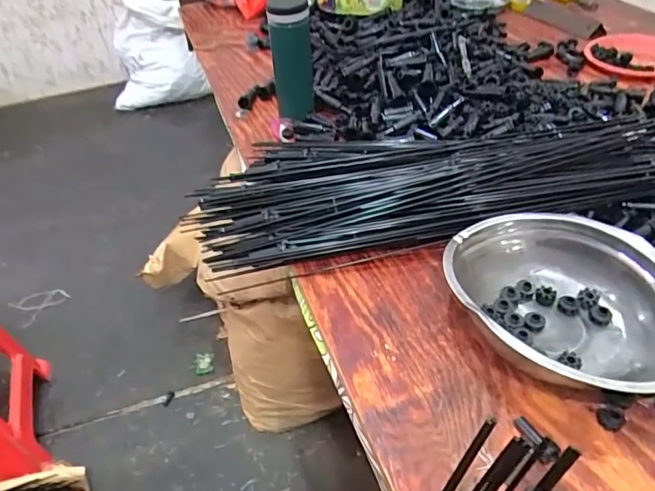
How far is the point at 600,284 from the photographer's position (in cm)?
52.5

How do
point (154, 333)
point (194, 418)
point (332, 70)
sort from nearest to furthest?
point (332, 70), point (194, 418), point (154, 333)

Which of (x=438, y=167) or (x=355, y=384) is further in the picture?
(x=438, y=167)

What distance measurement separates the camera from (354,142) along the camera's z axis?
28.07 inches

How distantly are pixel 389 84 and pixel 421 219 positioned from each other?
35.6 cm

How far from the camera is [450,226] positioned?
0.58 meters

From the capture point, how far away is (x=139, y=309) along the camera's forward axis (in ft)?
5.30

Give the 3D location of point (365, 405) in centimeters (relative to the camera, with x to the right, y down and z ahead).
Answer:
(3.3, 14.3, 44.7)

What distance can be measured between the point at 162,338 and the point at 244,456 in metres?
0.48

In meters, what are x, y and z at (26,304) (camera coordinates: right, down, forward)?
(-1.022, 0.202, 1.634)

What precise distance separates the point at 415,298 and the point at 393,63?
1.664 feet

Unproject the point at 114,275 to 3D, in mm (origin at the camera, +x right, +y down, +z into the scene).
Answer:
(-774, 110, 1765)

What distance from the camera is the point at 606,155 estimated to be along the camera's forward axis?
0.60 m

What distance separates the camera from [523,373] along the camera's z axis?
1.516 feet

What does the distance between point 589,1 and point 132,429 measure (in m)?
1.54

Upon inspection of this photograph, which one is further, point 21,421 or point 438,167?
point 21,421

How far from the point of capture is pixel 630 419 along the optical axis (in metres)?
0.43

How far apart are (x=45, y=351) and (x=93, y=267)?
0.41m

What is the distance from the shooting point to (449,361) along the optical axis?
48.2 centimetres

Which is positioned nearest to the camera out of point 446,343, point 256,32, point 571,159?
point 446,343

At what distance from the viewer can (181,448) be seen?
1238 mm

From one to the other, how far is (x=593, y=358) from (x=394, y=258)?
21.9 centimetres

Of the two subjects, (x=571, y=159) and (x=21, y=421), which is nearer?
(x=571, y=159)
